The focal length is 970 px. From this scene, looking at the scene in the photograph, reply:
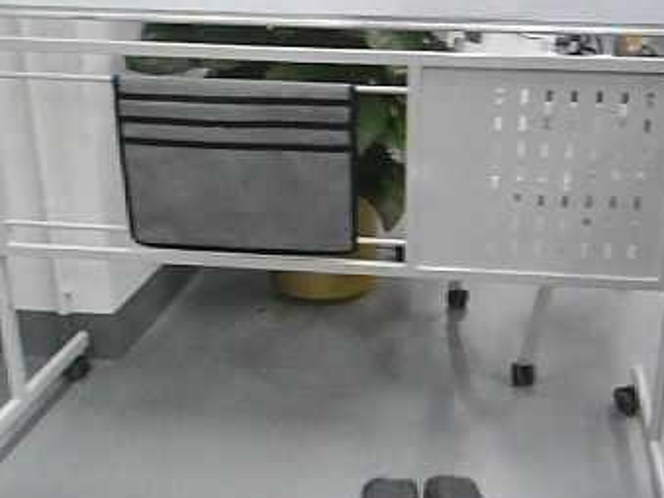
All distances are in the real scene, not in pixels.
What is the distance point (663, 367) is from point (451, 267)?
40.9 cm

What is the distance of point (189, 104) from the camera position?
1.66m

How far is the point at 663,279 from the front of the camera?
1599 millimetres

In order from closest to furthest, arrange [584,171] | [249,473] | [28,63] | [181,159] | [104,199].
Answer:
[584,171] < [181,159] < [249,473] < [28,63] < [104,199]

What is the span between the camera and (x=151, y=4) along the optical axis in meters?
1.63

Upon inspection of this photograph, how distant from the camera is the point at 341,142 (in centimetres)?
162.3

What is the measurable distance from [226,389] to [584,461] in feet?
2.60

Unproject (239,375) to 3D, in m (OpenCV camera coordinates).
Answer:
(-0.207, 0.286, 2.203)

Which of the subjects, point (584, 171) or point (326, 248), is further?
point (326, 248)

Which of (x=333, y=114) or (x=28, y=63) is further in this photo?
(x=28, y=63)

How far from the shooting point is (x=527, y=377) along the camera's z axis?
6.915ft

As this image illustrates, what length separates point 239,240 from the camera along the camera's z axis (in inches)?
68.20

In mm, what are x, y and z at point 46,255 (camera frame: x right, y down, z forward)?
(-521, 15, 1847)

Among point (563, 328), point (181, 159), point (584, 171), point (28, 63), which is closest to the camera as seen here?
point (584, 171)

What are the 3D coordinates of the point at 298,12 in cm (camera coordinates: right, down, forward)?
(-5.1, -37.4, 158.2)

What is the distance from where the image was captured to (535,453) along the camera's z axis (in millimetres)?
1850

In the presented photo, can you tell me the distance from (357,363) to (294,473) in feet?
1.55

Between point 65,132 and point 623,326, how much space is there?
4.556 ft

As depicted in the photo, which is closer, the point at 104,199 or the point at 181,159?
the point at 181,159

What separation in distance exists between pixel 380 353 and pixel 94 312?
66.1 cm

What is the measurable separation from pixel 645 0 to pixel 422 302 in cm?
124.1

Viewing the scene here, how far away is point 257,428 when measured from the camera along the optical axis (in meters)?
1.98

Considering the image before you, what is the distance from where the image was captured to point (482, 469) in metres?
1.81
